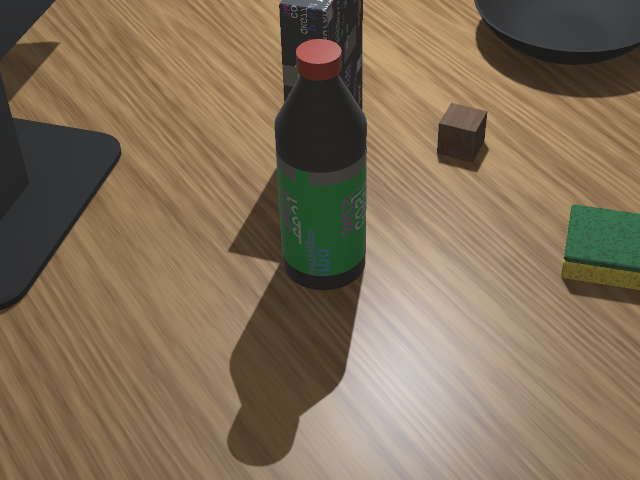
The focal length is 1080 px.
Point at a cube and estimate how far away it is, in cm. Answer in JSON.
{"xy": [461, 132], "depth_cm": 91.0}
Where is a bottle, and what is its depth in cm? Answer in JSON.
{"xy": [321, 173], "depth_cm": 73.9}
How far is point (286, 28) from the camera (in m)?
0.821
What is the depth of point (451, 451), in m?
0.703
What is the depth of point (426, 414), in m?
0.725
